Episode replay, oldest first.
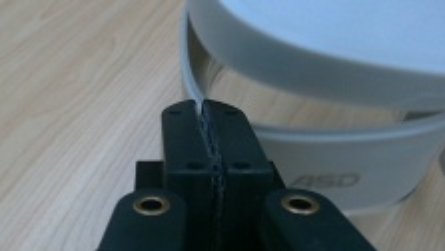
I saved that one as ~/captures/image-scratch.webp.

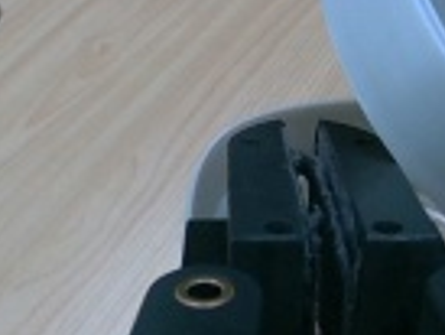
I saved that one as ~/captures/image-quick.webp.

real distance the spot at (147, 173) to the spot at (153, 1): 12.8 cm
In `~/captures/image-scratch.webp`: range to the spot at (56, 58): 27.2 cm
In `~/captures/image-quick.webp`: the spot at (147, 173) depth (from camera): 30.6 cm
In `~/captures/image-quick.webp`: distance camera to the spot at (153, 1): 39.3 cm
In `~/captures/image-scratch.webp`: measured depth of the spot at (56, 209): 20.4 cm
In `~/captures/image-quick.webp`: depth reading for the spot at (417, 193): 9.9 cm
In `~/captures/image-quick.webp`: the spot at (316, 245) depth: 9.5 cm
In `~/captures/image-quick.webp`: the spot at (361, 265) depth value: 8.1 cm
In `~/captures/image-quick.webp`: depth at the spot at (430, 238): 8.1 cm
